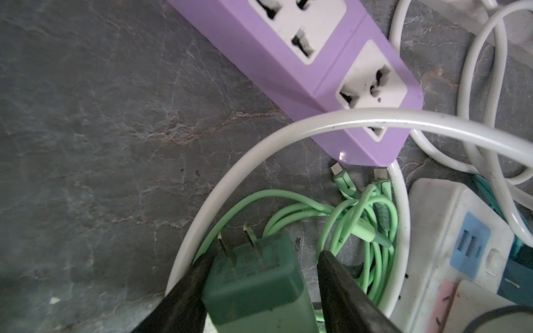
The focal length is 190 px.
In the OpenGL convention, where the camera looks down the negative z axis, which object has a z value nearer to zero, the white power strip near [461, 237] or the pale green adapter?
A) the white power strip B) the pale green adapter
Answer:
B)
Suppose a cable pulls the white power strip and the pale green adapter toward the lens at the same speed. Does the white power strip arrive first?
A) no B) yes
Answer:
A)
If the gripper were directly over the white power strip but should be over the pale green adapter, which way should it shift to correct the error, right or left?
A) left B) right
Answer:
A)
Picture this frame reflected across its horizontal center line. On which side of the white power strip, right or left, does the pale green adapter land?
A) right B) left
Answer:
B)
